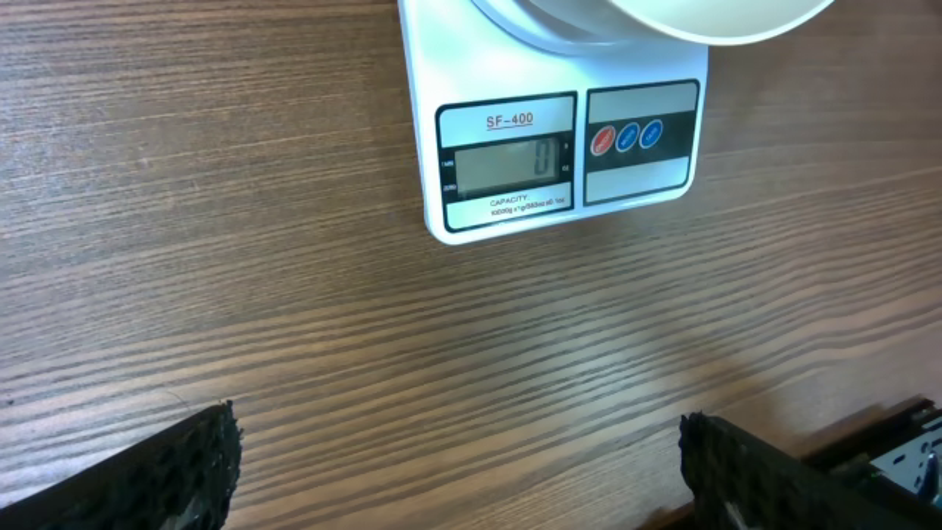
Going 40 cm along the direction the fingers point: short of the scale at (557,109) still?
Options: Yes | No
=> No
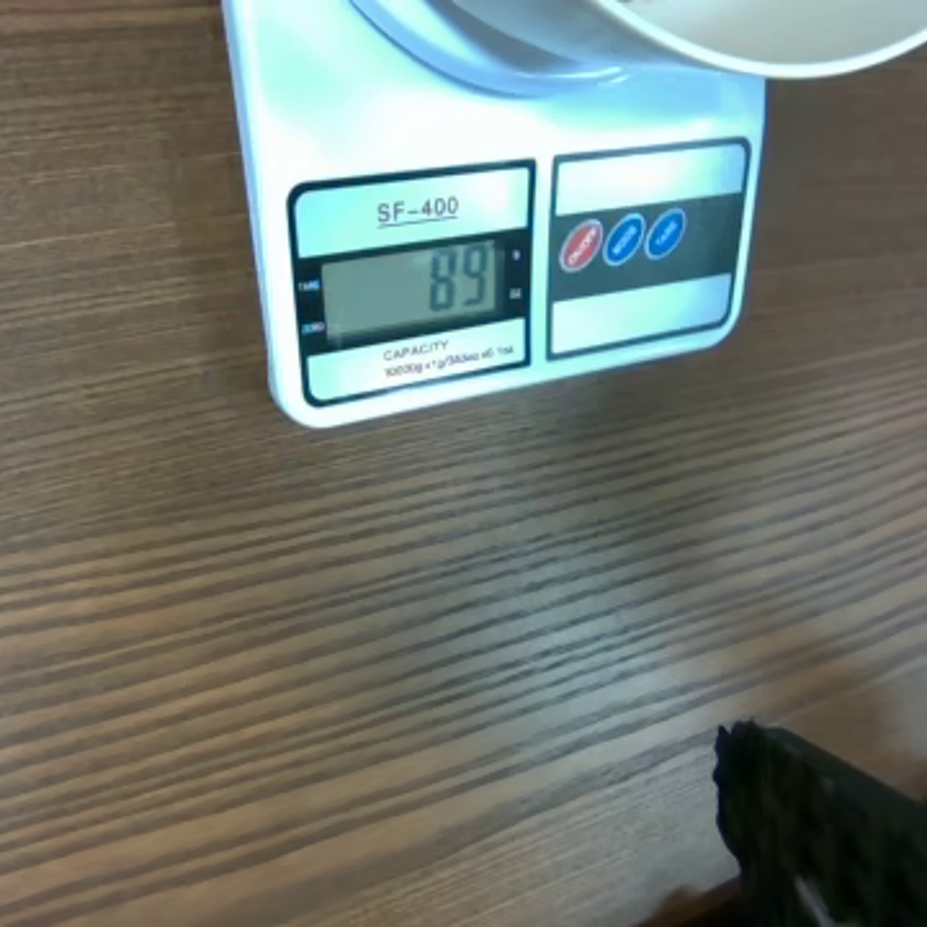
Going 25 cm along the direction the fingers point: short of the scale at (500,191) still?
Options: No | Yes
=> No
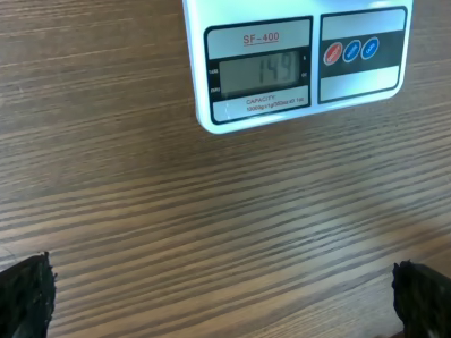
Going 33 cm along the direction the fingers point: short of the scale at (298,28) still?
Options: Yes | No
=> No
